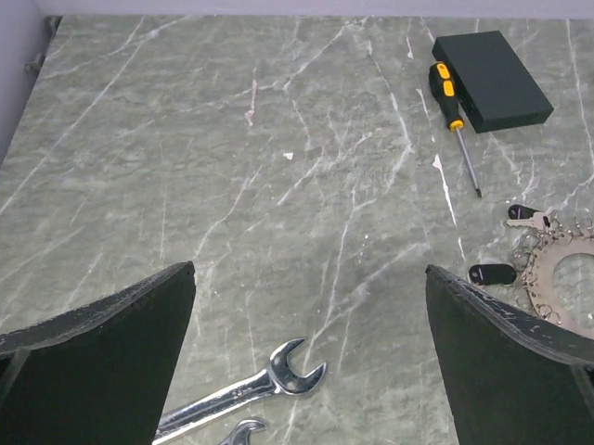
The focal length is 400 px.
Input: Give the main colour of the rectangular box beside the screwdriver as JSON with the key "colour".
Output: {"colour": "black"}
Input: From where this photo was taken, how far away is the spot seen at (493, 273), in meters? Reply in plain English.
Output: Approximately 0.398 m.
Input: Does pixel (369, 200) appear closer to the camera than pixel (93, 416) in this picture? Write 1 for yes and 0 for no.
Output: 0
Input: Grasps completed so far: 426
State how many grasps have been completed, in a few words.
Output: 426 grasps
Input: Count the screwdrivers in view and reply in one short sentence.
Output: There is one screwdriver.
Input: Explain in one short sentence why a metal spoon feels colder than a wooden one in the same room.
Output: Metal conducts heat away from your hand faster than wood does.
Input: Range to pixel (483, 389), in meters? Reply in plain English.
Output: Maybe 0.092 m.
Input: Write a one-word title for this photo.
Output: Tools
